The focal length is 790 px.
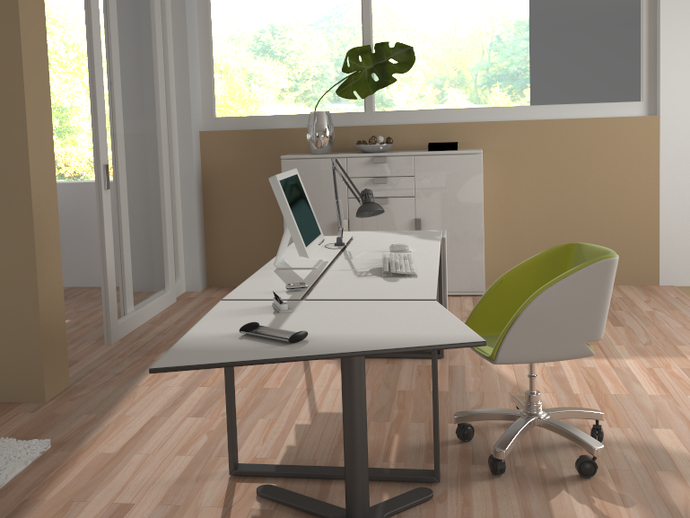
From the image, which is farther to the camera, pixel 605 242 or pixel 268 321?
pixel 605 242

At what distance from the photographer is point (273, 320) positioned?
8.66 ft

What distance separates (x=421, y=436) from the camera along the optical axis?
344 cm

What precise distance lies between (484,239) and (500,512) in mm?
3323

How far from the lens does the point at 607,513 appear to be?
2762 millimetres

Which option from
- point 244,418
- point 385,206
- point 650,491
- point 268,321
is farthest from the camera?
point 385,206

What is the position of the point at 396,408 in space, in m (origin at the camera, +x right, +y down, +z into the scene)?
(0.24, 0.69, 3.76)

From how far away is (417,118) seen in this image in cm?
628

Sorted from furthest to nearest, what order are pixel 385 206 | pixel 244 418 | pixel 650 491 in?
pixel 385 206, pixel 244 418, pixel 650 491

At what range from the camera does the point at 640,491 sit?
2906mm

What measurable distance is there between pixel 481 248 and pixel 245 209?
6.41 feet

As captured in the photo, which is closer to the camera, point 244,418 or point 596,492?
point 596,492

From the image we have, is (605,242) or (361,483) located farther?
(605,242)

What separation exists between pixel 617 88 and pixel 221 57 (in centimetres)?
317

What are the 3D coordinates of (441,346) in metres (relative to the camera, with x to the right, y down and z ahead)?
(0.28, 0.25, 2.31)

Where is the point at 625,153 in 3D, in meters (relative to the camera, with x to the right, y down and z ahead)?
(2.14, -0.81, 6.03)

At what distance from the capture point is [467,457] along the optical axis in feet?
10.6

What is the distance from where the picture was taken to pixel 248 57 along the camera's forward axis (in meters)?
6.38

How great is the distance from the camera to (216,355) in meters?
2.27

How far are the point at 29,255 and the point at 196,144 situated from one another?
8.88ft

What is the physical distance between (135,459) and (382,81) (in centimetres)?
358

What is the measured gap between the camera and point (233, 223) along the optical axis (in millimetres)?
6533

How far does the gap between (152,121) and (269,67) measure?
120cm
